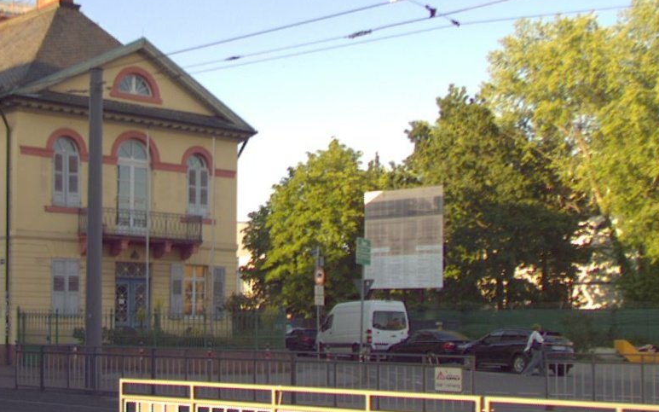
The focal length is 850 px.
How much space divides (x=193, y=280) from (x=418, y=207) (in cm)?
2517

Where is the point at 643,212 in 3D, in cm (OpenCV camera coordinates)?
(1736, 61, 5474)

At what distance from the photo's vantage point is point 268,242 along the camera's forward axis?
7970cm

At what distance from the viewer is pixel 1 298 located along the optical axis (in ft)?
89.4

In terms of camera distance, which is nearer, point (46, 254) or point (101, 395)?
point (101, 395)

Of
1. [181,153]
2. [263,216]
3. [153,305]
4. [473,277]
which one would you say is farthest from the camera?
[263,216]

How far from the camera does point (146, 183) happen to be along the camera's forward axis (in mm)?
31222

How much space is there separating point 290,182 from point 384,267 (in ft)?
80.3

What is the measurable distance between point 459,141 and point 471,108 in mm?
14576

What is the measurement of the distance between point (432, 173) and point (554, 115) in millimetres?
9388

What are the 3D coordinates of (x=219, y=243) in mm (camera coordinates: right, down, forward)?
(-4220, 1361, 33022)

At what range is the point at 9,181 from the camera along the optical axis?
90.1 feet

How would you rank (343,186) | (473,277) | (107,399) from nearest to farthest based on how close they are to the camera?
(107,399), (473,277), (343,186)

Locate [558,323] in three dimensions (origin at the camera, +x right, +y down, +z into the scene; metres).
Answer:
(11.77, 6.22, 49.03)

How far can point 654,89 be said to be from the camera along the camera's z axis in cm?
5426

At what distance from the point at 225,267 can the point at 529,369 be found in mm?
11865

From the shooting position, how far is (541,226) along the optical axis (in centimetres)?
5759

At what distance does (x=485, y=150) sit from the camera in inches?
2431

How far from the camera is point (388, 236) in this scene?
5562 centimetres

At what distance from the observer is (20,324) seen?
26.9 m

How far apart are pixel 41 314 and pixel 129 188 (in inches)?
228

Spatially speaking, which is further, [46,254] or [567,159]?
[567,159]
